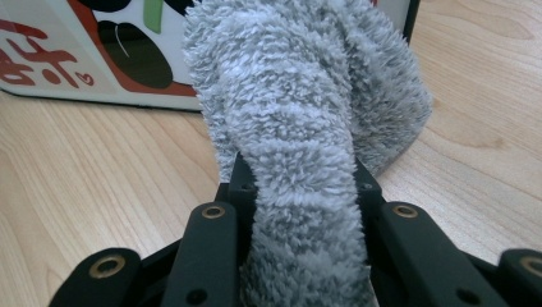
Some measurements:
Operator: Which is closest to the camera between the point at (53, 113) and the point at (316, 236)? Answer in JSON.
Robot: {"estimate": "point at (316, 236)"}
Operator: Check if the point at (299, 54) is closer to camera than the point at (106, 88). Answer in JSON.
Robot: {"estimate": true}
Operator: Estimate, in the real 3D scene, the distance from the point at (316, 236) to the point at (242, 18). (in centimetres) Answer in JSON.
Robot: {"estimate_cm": 6.5}
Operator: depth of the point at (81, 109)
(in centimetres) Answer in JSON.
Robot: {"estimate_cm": 20.8}
